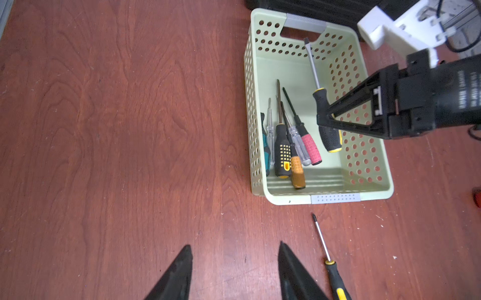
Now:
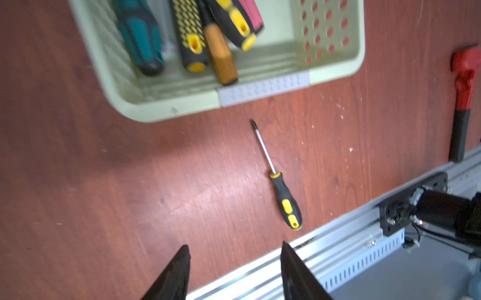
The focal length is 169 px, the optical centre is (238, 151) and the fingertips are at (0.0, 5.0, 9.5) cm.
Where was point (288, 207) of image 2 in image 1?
[342, 297]
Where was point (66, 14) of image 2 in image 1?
[227, 142]
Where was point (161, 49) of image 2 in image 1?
[270, 165]
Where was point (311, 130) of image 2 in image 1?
[357, 231]
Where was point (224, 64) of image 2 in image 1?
[298, 177]
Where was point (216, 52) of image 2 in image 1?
[294, 170]
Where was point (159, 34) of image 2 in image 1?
[270, 159]
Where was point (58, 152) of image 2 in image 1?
[199, 209]
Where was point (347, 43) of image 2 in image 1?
[381, 179]
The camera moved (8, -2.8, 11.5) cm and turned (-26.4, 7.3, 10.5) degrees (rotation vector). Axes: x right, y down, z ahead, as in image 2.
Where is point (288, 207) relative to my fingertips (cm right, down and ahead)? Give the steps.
Same point in image 1: (342, 297)
Lens distortion: small, but non-square pixels can throw off triangulation
Depth: about 22.9 cm
Right of the camera: about 6.8 cm
Down from the camera: about 7.1 cm
Offset = (right, down, depth) - fingertips = (6.8, 7.1, 22.9) - (0.0, 5.0, 9.5) = (6.8, 2.1, 13.4) cm
Between the fingers? no
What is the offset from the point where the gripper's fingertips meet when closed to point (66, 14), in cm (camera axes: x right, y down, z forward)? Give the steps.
Same point in image 1: (227, 142)
Lens distortion: small
With the camera's turn undone = (227, 142) rotated by (26.4, -7.3, -10.5) degrees = (192, 60)
Parallax in x = 192 - 66 = 126 px
Pixels from centre = 192 - 238 = -46 px
Depth = (focal length * move right - pixels from centre * move ahead) / parallax = (169 * 8 - (-46) * 11.5) / 126 = (1352 - (-529)) / 126 = 1881 / 126 = 14.9 cm
Right of the camera: about -15.2 cm
Down from the camera: about -11.5 cm
Offset = (right, down, depth) - fingertips = (-15.2, -11.5, 14.9) - (0.0, 5.0, 9.5) = (-15.2, -16.5, 5.4) cm
Between the fingers? no
